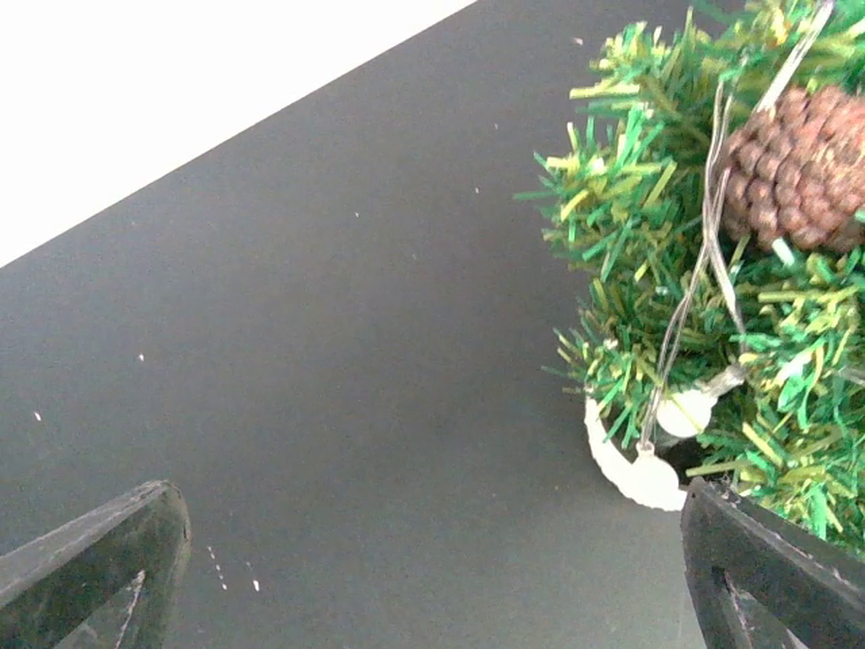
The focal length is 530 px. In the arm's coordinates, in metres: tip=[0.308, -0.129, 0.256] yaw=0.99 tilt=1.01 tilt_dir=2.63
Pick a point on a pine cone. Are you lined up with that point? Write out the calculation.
Pine cone: pixel (794, 161)
Spot straight below the gripper: (485, 611)
Gap right in the image ≈ 0.080 m
Gap up in the image ≈ 0.070 m
Image right, in the arm's axes = (cos(yaw), sin(yaw)) = (cos(0.99), sin(0.99)) = (0.549, 0.836)
Image up, in the arm's axes = (-sin(yaw), cos(yaw)) = (-0.836, 0.549)
Move = gap right × image right + gap up × image up = 0.080 × (0.549, 0.836) + 0.070 × (-0.836, 0.549) = (-0.015, 0.105) m
Goal = tip + move = (0.308, -0.129) + (-0.015, 0.105) = (0.293, -0.024) m
Length of the move = √((-0.015)² + 0.105²) = 0.106 m
Lined up (within 0.02 m)? 0.106 ≥ 0.02, so no
